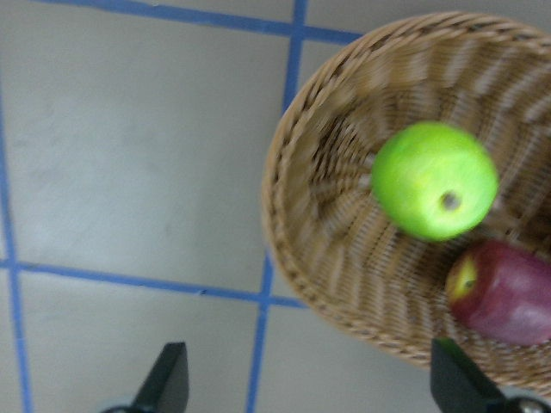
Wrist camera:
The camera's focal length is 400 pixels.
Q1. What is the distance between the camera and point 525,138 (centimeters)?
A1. About 32 centimeters

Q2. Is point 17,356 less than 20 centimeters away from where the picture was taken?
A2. No

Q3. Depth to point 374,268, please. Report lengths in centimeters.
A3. About 35 centimeters

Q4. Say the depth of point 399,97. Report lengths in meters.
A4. About 0.31 meters

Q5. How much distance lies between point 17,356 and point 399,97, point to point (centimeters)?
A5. About 44 centimeters

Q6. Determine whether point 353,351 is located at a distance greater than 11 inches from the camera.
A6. Yes

